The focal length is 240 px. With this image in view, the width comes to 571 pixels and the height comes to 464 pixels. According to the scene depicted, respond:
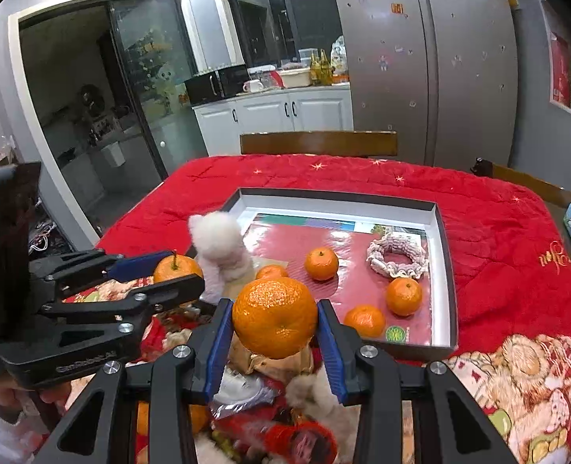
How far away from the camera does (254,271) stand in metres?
0.293

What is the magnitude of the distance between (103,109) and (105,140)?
698mm

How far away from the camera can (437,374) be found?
5.8cm

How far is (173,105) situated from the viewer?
1.752 meters

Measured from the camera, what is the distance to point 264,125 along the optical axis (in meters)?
1.709

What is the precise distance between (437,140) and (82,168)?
13.038 ft

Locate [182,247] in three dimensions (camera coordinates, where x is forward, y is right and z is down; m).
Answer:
(0.363, -0.164, 0.023)

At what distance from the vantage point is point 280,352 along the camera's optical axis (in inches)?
3.87

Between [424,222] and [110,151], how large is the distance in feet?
9.547

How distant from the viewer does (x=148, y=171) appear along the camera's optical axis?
7.185 feet

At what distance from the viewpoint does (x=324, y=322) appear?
9.6 centimetres

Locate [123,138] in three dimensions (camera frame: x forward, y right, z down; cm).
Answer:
(205.4, -172.9, -104.8)

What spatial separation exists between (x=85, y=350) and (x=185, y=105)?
230.5 cm

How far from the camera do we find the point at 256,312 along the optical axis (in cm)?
10.0

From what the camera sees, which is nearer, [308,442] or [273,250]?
[308,442]

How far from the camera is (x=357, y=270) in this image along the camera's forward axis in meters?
0.270

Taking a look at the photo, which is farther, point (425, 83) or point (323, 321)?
point (425, 83)

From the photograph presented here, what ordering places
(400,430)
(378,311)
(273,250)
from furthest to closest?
(273,250)
(378,311)
(400,430)

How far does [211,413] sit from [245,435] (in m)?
0.036

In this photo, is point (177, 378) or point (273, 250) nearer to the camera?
point (177, 378)

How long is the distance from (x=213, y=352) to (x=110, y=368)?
0.039 metres

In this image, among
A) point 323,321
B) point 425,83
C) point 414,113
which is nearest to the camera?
point 323,321

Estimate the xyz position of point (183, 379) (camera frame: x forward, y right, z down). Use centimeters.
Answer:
(6.2, -3.3, 4.7)
